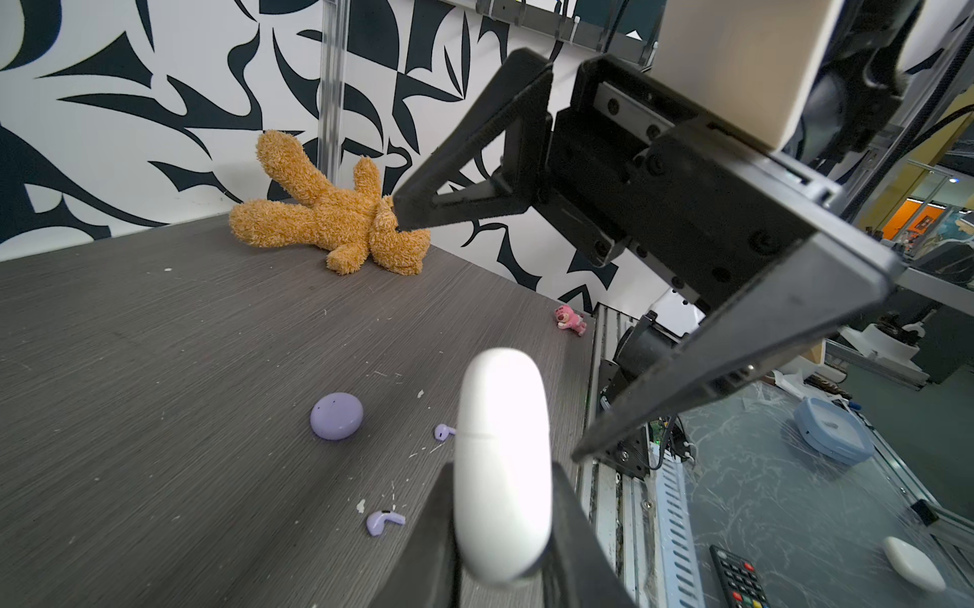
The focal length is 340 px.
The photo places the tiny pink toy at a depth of 639 millimetres.
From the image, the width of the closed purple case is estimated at 49 millimetres.
